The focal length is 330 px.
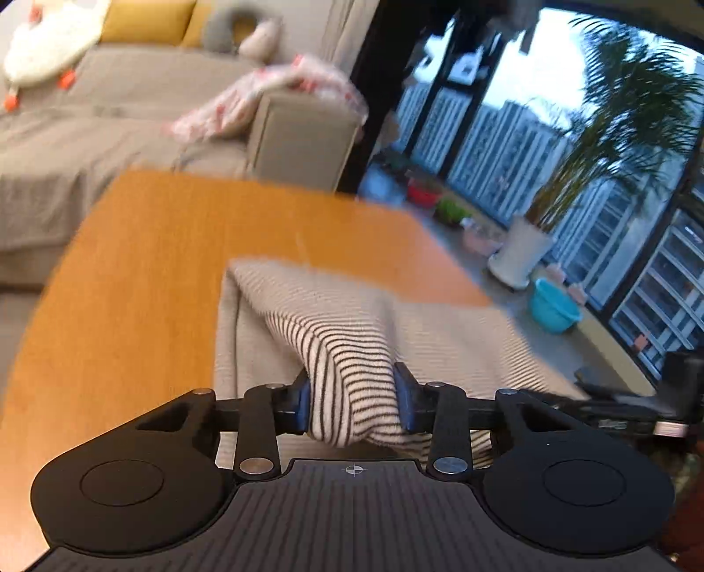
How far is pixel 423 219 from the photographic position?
2444 millimetres

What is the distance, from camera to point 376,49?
102.6 cm

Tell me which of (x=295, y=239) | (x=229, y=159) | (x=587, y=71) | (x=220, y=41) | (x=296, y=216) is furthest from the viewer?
(x=587, y=71)

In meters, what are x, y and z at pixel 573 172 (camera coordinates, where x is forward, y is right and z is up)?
(1.524, 1.295, 0.690)

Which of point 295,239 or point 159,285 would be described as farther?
point 295,239

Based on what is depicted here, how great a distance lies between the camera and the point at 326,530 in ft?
0.147

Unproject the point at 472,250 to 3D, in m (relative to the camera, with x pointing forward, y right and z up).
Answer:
(2.193, 0.843, 0.280)

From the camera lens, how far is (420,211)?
2.580 metres

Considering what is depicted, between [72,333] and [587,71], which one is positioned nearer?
[72,333]

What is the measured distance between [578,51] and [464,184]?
167.9 centimetres

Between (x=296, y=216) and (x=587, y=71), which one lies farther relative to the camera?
(x=587, y=71)

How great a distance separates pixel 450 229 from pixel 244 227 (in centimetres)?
224.7

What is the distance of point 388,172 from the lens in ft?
10.785

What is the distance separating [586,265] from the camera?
1833 mm

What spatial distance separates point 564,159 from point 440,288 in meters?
1.840

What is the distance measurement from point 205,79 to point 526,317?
1984 mm

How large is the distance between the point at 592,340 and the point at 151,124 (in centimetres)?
249.6

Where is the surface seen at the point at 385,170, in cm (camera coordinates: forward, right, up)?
(334.6, 35.2, 128.2)

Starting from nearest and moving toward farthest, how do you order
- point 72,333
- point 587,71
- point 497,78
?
point 72,333 → point 587,71 → point 497,78

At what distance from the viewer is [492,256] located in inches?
82.06

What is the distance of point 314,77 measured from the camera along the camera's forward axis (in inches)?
29.92

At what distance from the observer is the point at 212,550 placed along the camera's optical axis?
0.121 ft
